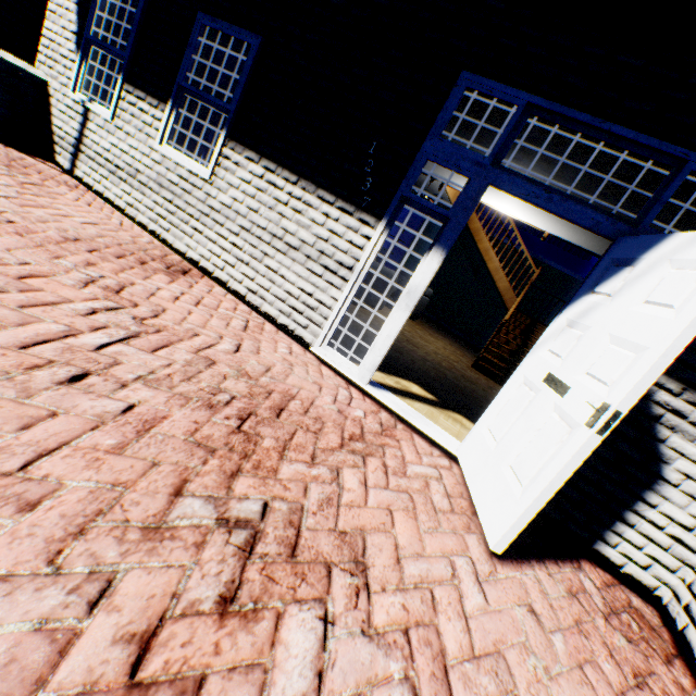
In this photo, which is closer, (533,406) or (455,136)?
(533,406)

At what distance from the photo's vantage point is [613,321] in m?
2.24

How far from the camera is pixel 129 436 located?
1.66 meters

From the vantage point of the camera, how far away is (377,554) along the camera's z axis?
6.00ft

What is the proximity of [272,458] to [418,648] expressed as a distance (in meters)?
1.13

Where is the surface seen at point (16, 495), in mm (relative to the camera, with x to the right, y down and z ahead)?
(-1140, 507, 1198)

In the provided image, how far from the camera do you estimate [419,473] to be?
2.83 meters

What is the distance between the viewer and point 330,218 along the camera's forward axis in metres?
3.65

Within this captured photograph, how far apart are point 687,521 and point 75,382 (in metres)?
4.26

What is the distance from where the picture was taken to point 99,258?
322 centimetres

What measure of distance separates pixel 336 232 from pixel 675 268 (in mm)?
2694

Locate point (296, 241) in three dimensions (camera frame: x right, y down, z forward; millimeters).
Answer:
(-569, -1169, 3836)

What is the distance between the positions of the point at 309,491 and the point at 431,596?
2.66ft

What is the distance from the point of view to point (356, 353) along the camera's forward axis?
445 cm

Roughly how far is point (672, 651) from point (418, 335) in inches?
246

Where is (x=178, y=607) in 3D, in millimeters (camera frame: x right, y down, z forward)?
(-564, 865, 1160)

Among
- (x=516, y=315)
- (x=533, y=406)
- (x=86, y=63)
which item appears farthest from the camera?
(x=516, y=315)

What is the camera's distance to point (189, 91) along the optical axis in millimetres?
4258

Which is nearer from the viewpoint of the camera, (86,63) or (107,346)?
(107,346)

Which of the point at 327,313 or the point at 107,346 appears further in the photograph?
the point at 327,313

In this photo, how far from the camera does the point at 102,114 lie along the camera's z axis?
15.8 ft

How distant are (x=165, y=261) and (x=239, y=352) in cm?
196

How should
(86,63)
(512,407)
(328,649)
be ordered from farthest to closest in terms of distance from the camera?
(86,63) > (512,407) > (328,649)
